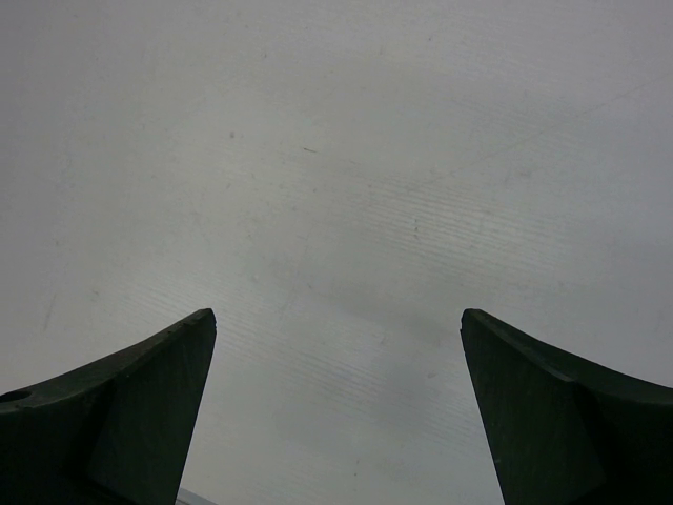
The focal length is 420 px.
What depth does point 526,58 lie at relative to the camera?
10.87 inches

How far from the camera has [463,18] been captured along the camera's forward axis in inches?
11.21

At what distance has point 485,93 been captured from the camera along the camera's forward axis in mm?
280

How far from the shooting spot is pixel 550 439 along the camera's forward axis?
87 mm

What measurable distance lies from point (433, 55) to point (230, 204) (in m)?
0.181

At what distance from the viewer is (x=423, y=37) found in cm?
28.9

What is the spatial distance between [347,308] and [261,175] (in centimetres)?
11.7

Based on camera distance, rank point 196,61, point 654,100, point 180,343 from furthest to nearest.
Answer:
point 196,61, point 654,100, point 180,343

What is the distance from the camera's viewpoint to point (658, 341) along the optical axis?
0.840 ft

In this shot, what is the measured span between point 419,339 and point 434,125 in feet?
0.484

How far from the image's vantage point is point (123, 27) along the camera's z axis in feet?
1.090

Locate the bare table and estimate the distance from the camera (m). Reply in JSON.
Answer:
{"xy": [337, 158], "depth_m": 0.297}

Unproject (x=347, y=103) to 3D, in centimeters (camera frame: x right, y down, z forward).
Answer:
(0.4, -10.9, 29.7)

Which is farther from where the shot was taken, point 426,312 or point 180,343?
point 426,312

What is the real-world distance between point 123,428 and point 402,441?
0.760 ft

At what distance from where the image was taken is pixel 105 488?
8.1cm

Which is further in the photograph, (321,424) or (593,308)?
(321,424)

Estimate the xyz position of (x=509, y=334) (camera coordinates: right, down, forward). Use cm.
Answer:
(4.6, 2.2, 11.4)
